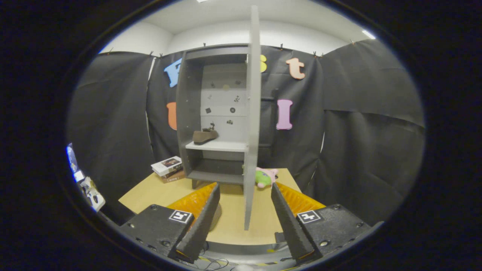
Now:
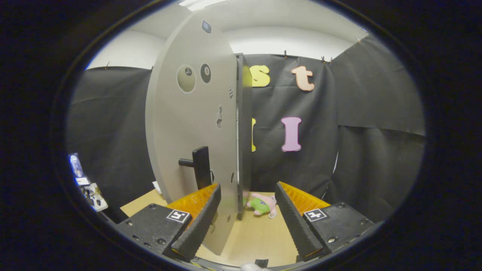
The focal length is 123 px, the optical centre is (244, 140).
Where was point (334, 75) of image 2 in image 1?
[322, 67]
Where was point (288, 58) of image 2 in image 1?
[284, 50]
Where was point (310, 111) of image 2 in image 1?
[300, 96]
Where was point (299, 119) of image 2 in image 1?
[290, 102]
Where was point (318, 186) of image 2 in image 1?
[307, 164]
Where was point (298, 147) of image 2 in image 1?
[290, 126]
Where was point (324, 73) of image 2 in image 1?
[314, 65]
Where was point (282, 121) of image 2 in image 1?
[277, 102]
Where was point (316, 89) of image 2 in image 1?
[306, 77]
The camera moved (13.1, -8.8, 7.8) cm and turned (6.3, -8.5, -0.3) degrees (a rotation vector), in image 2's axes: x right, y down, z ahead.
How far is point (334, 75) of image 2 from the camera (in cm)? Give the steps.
Match in image 1: (322, 67)
Lens distortion: too large to triangulate
Depth by eye: about 72.8 cm
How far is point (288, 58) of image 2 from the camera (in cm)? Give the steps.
Match in image 1: (284, 50)
Lens distortion: too large to triangulate
Depth by eye: about 82.3 cm
